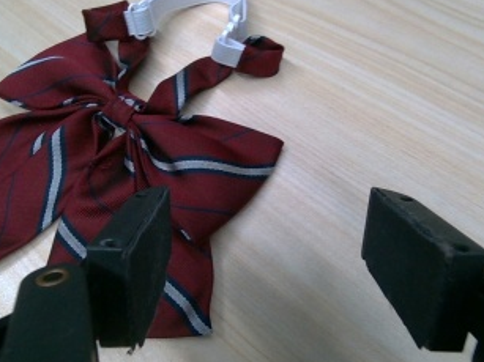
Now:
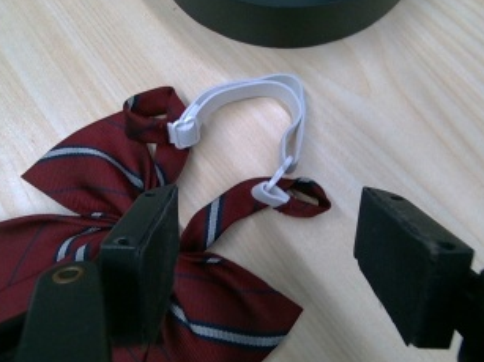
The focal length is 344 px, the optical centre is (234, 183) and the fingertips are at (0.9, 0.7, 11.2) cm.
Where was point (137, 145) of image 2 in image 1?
[100, 52]
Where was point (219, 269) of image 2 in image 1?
[196, 127]
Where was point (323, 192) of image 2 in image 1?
[274, 42]
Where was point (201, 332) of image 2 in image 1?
[185, 167]
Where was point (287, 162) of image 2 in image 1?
[235, 19]
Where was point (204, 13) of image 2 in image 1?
out of view
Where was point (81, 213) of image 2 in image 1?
[52, 105]
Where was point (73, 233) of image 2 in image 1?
[46, 128]
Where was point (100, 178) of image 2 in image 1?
[68, 73]
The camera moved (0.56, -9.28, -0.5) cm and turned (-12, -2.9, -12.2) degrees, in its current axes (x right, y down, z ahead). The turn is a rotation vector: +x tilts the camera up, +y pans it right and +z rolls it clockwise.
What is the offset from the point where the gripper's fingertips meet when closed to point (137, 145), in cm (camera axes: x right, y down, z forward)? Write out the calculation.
Same point in image 1: (100, 52)
Lens distortion: small
Without the rotation = (100, 52) rotated by (12, 2.9, 12.2) degrees = (147, -63)
Disparity in y = -63 − 145 = -208 px
Pixels from centre = -63 − 183 = -246 px
Depth = (focal length × move down − pixels from centre × move ahead) / disparity = (344 × (-9.28) − (-246) × (-0.5)) / (-208) = (-3192.32 − 123) / (-208) = -3315.32 / (-208) = 15.9 cm
Right of the camera = (x − centre x) × depth / focal length = (137 − 234) × 15.9 / 344 = -4.5 cm
Down from the camera = (y − centre y) × depth / focal length = (145 − 183) × 15.9 / 344 = -1.8 cm
From the fingertips = (right, down, depth) − fingertips = (-4.5, -1.8, 15.9) − (0.9, 0.7, 11.2) = (-5.4, -2.5, 4.7) cm
Is that point where the fingertips would close? no
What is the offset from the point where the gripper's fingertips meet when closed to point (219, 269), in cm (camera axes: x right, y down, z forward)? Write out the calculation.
Same point in image 1: (196, 127)
Lens distortion: small
Without the rotation = (196, 127) rotated by (12, 2.9, 12.2) degrees = (233, 45)
Disparity in y = 45 − 269 = -224 px
Pixels from centre = 45 − 183 = -138 px
Depth = (focal length × move down − pixels from centre × move ahead) / disparity = (344 × (-9.28) − (-138) × (-0.5)) / (-224) = (-3192.32 − 69) / (-224) = -3261.32 / (-224) = 14.6 cm
Right of the camera = (x − centre x) × depth / focal length = (219 − 234) × 14.6 / 344 = -0.6 cm
Down from the camera = (y − centre y) × depth / focal length = (269 − 183) × 14.6 / 344 = 3.6 cm
From the fingertips = (right, down, depth) − fingertips = (-0.6, 3.6, 14.6) − (0.9, 0.7, 11.2) = (-1.5, 2.9, 3.4) cm
Is that point where the fingertips would close? no
